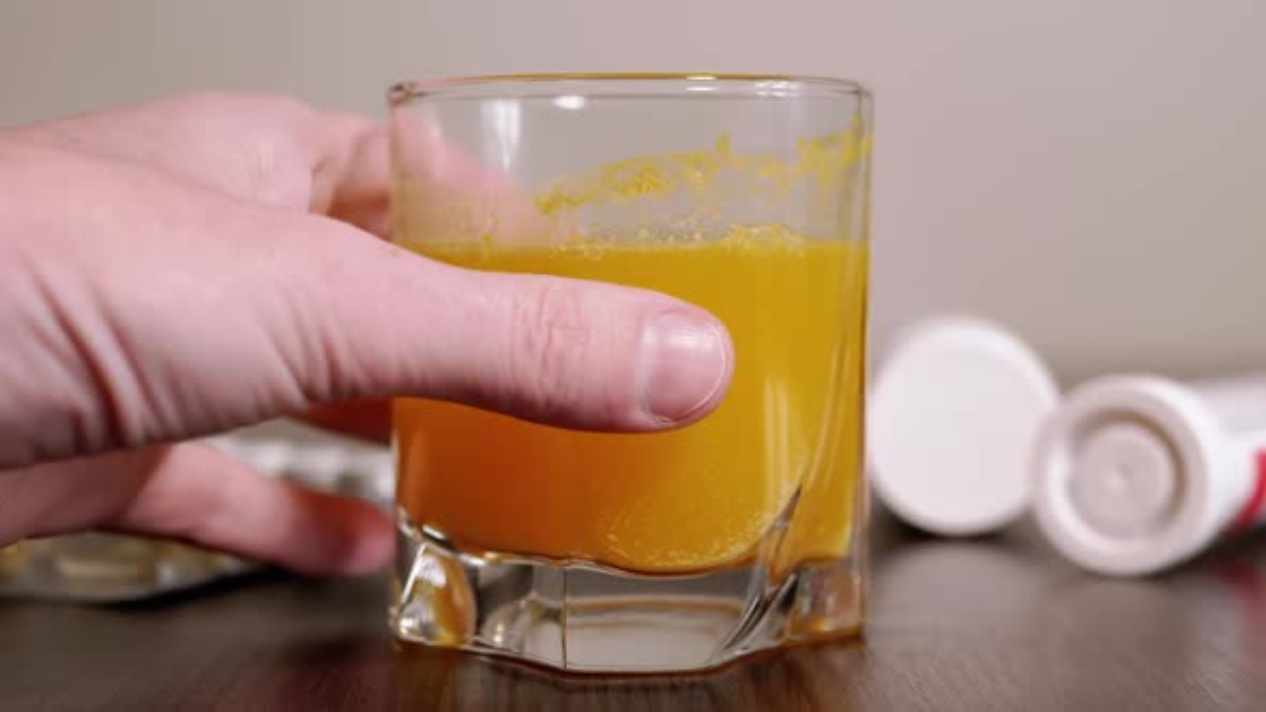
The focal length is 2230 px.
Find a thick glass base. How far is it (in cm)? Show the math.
Position in the image: (614, 607)
Endpoints: (395, 599), (859, 616)
Apparent span = √((859 - 395)² + (616 - 599)²) = 464 px
Real span ≈ 6.9 cm
Depth = focal length · real span / apparent span = 2230 · 6.9 / 464 = 33.2 cm
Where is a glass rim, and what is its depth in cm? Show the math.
Position in the image: (627, 86)
Endpoints: (391, 86), (863, 86)
Apparent span = 863 - 391 = 472 px
Real span ≈ 6.9 cm
Depth = focal length · real span / apparent span = 2230 · 6.9 / 472 = 32.6 cm
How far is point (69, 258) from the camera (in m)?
0.273
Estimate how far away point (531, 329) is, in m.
0.293
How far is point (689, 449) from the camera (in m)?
0.322
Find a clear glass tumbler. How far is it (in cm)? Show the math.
Position in the image: (644, 496)
Endpoints: (627, 668), (661, 76)
Apparent span = √((661 - 627)² + (668 - 76)²) = 593 px
Real span ≈ 8.7 cm
Depth = focal length · real span / apparent span = 2230 · 8.7 / 593 = 32.7 cm
